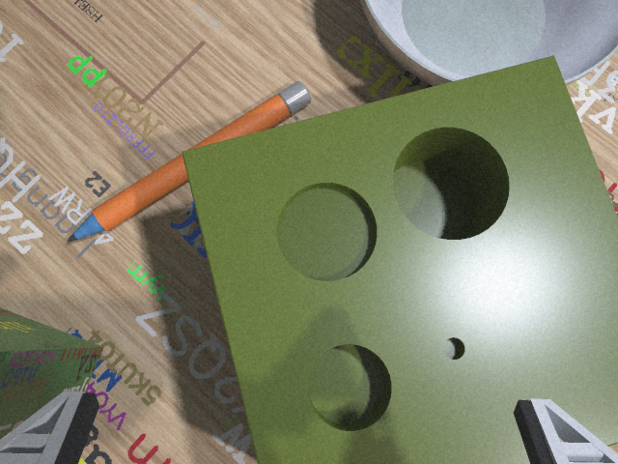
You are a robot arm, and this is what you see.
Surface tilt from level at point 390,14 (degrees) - 40°
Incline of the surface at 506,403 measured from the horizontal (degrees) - 0°
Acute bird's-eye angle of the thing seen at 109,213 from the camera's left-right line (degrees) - 34°
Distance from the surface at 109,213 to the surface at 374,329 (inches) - 5in
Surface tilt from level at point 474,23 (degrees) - 0°
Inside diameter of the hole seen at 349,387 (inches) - 1in
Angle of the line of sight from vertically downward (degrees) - 11°
